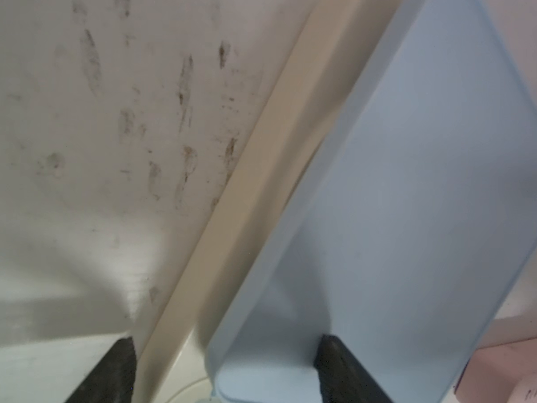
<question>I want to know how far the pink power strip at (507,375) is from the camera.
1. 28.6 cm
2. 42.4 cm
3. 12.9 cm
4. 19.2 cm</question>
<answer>4. 19.2 cm</answer>
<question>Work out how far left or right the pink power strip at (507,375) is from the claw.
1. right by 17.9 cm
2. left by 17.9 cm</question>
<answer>1. right by 17.9 cm</answer>
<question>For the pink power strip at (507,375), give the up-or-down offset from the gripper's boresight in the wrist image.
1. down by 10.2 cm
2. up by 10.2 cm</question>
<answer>1. down by 10.2 cm</answer>
